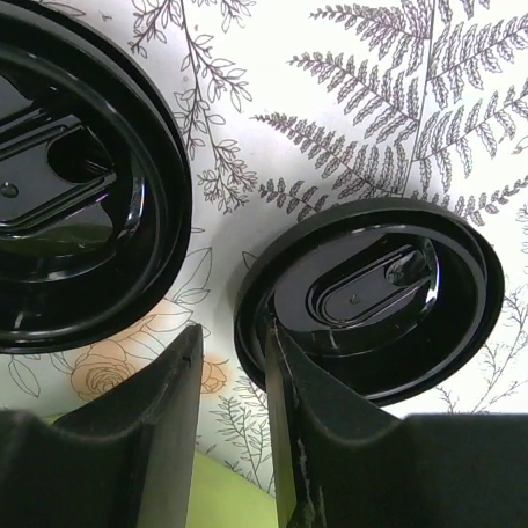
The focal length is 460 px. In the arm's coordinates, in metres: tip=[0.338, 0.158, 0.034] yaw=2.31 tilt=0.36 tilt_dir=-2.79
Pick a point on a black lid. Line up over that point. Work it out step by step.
Black lid: pixel (385, 286)
Going straight down, the gripper lands at: (230, 318)
Offset right in the picture ~ 0.056 m
Offset up in the picture ~ 0.007 m
Picture right, in the arm's axes = (cos(yaw), sin(yaw)) = (cos(2.31), sin(2.31)) = (-0.674, 0.739)
Picture up, in the arm's axes = (-sin(yaw), cos(yaw)) = (-0.739, -0.674)
Move = offset right * picture right + offset up * picture up = 0.056 * (-0.674, 0.739) + 0.007 * (-0.739, -0.674) = (-0.043, 0.037) m
Target = tip + move = (0.338, 0.158) + (-0.043, 0.037) = (0.295, 0.195) m
Length of the move = sqrt((-0.043)**2 + 0.037**2) = 0.057 m
Lined up before moving (within 0.02 m)? 0.057 >= 0.02, so no
